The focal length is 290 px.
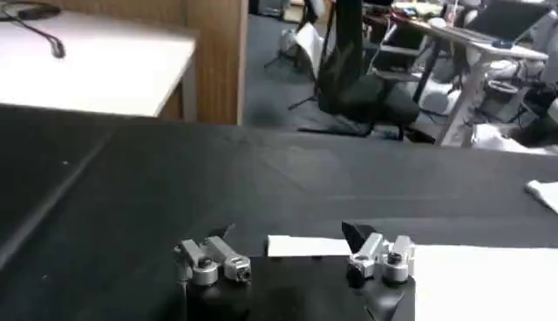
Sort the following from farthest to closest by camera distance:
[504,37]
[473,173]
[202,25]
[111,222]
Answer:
[504,37] > [202,25] > [473,173] > [111,222]

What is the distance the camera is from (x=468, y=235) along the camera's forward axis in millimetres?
296

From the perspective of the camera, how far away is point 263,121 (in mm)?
2209

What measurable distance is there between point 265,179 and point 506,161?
37.1cm

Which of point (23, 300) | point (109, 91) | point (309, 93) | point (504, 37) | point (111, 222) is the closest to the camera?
point (23, 300)

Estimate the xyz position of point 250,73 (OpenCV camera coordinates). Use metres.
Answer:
(-0.275, -0.910, 3.011)

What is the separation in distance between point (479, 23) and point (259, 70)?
2007 mm

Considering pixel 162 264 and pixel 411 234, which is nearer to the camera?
pixel 162 264

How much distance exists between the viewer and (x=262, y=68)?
3.19 meters

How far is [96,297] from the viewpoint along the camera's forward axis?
0.20m

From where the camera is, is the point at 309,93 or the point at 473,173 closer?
the point at 473,173

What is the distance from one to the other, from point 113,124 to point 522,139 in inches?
89.49

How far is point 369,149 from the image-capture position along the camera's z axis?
1.353ft

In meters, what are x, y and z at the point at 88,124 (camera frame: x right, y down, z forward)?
(-0.248, -0.048, 0.376)

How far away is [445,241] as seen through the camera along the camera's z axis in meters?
0.29

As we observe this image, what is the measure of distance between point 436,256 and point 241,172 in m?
0.22

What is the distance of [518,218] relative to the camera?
1.074ft

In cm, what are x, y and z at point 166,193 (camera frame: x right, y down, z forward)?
(-11.2, 3.3, 29.3)

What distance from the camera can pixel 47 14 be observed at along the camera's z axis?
80.9 cm

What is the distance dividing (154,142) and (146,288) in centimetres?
19.9

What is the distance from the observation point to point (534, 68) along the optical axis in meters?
1.65

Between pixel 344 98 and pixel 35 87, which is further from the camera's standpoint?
pixel 344 98

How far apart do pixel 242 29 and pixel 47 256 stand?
0.71 meters
